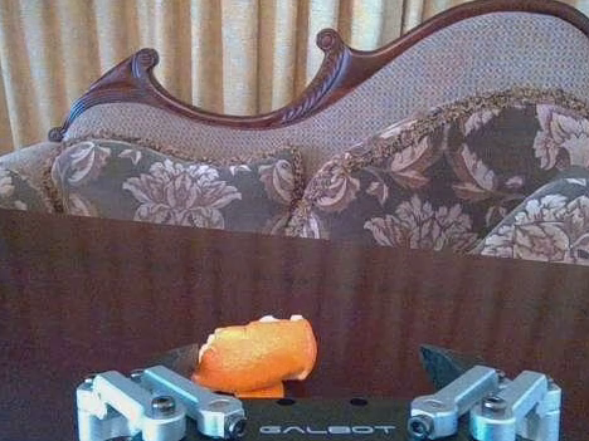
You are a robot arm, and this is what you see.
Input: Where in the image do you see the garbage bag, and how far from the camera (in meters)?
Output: Garbage bag not visible
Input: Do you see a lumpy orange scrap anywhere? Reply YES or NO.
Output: YES
